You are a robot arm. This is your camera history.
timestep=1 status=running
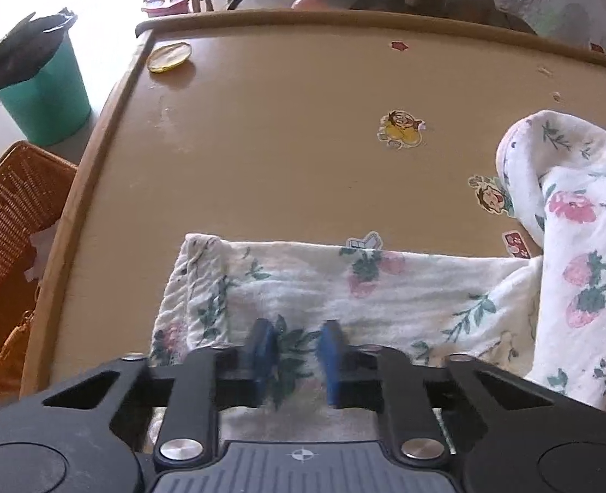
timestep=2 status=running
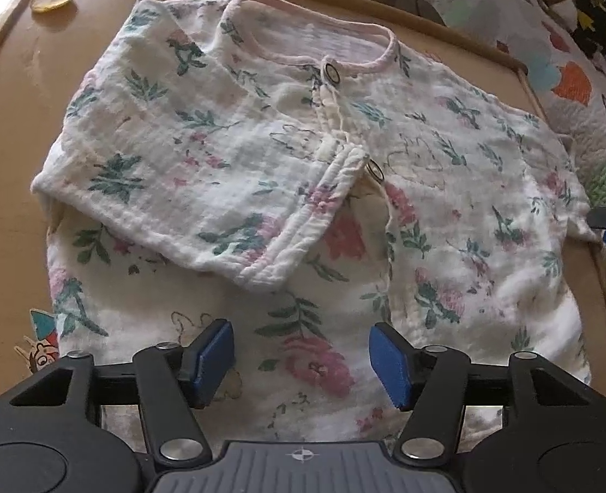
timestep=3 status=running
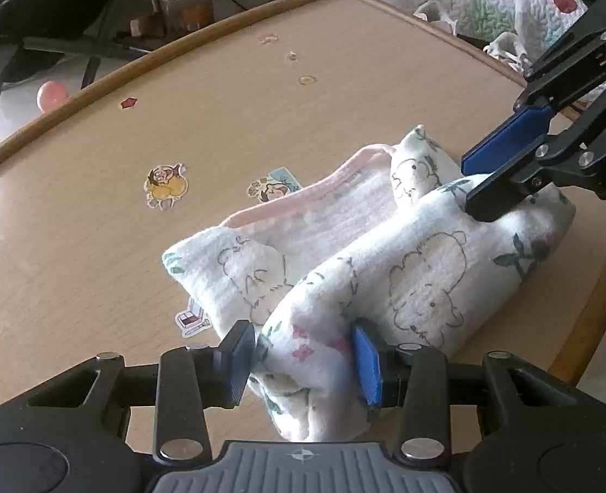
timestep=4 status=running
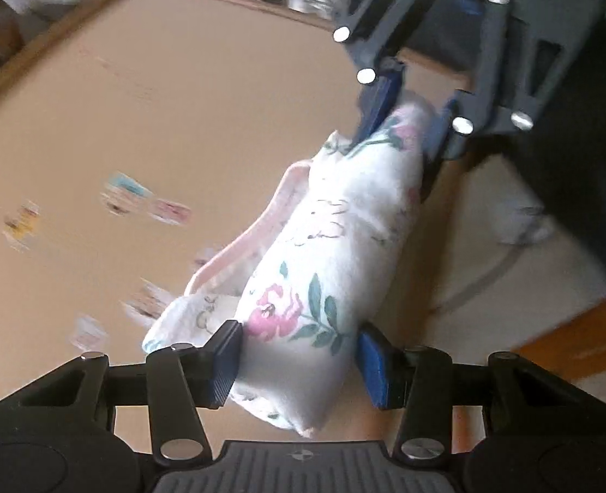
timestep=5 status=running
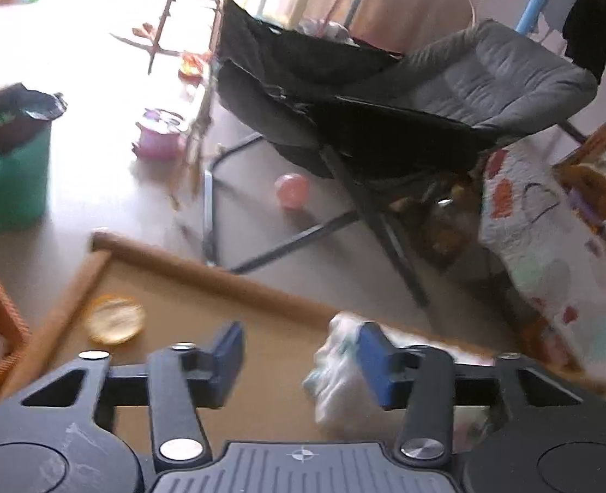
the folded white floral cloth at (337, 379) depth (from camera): 197 mm
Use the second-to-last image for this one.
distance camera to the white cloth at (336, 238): 147 mm
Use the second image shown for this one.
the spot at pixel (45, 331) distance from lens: 143 mm
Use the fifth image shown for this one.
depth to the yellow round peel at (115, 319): 219 mm
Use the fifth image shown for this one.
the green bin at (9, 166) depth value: 634 mm
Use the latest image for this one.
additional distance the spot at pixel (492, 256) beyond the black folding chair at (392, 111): 536 mm
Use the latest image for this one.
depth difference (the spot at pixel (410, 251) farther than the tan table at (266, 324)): 966 mm
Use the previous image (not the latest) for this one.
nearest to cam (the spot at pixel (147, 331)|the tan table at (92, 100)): The spot at pixel (147, 331)
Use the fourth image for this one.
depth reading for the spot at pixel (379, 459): 57 mm
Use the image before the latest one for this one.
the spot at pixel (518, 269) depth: 752 mm
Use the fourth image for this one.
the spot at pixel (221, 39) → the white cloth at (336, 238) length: 244 mm
